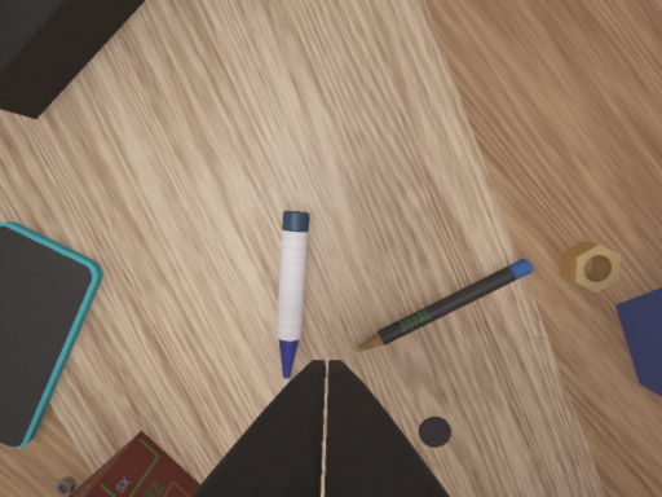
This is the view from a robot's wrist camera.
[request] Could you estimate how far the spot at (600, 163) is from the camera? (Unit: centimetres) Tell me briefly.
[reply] 19.3 cm from the camera.
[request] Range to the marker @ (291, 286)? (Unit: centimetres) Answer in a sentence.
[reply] It's about 18.6 cm away.
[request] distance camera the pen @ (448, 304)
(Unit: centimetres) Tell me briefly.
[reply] 19.4 cm from the camera.
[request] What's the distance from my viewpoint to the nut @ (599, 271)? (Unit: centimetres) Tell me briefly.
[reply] Looks like 19.6 cm.
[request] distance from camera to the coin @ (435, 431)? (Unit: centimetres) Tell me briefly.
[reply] Roughly 21.4 cm from the viewpoint.
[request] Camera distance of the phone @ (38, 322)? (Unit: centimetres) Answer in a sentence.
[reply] The depth is 19.8 cm.
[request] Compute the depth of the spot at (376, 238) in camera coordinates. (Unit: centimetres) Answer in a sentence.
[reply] That's 19.8 cm.
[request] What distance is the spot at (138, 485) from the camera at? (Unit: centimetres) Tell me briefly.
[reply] 19.0 cm.
